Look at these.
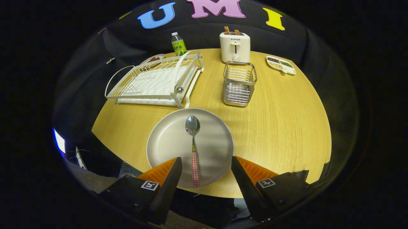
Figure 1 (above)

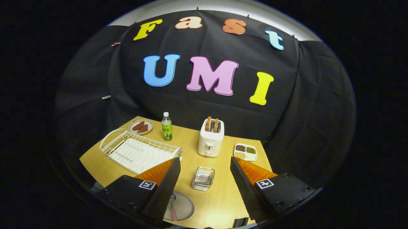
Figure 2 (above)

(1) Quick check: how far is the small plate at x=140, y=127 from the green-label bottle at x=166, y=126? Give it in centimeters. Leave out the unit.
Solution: 28.2
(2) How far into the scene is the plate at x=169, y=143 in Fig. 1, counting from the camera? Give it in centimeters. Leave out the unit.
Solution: 22.6
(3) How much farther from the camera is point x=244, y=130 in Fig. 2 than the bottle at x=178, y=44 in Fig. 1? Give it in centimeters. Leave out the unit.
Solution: 51.1
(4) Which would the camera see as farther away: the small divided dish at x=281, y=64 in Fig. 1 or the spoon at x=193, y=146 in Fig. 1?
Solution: small divided dish
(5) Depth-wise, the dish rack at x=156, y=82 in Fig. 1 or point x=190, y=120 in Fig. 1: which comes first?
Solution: point x=190, y=120 in Fig. 1
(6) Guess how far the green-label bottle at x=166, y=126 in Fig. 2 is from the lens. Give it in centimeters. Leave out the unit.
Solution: 55.1
